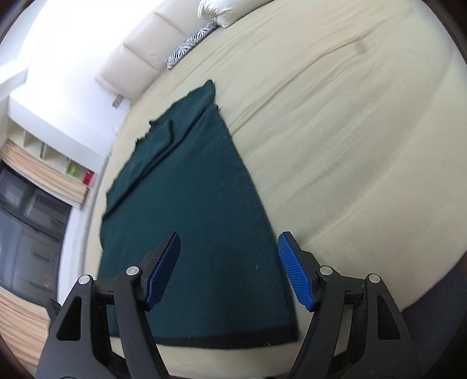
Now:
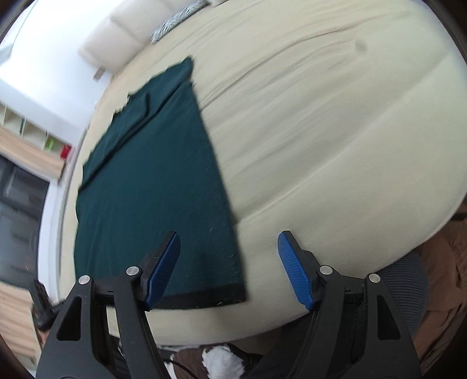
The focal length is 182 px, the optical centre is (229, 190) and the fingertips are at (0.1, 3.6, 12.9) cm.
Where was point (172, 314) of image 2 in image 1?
[211, 353]
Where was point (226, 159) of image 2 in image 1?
[267, 187]
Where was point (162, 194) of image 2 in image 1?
[195, 227]
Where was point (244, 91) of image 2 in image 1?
[277, 111]
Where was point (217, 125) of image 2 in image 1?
[253, 149]
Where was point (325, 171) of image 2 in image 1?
[374, 194]
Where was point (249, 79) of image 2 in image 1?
[281, 98]
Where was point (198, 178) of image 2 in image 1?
[237, 210]
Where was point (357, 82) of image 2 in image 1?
[390, 92]
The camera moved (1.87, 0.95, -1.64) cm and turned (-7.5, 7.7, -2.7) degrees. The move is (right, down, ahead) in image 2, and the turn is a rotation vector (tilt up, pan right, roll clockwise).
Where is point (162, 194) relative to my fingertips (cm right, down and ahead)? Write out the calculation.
In image 1: (195, 227)
Lens distortion: small
With the camera's turn undone = (195, 227) rotated by (7.5, -7.7, 2.7) degrees = (168, 201)
Parallax in y = 201 - 194 = 7 px, too small to triangulate
Depth by eye ≈ 23.9 cm
Right of the camera ≈ -9.3 cm
Down from the camera ≈ 0.5 cm
Offset = (right, down, depth) - fingertips = (-9.3, 0.5, 23.9) - (0.1, 3.6, 12.9) = (-9.4, -3.1, 11.0) cm
Between the fingers? no
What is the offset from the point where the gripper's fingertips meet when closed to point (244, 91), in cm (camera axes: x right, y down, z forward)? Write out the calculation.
In image 1: (277, 111)
Lens distortion: too large to triangulate
Depth by eye ≈ 22.8 cm
Right of the camera ≈ 2.1 cm
Down from the camera ≈ -14.0 cm
Offset = (right, down, depth) - fingertips = (2.1, -14.0, 22.8) - (0.1, 3.6, 12.9) = (2.0, -17.6, 9.9) cm
Between the fingers? no
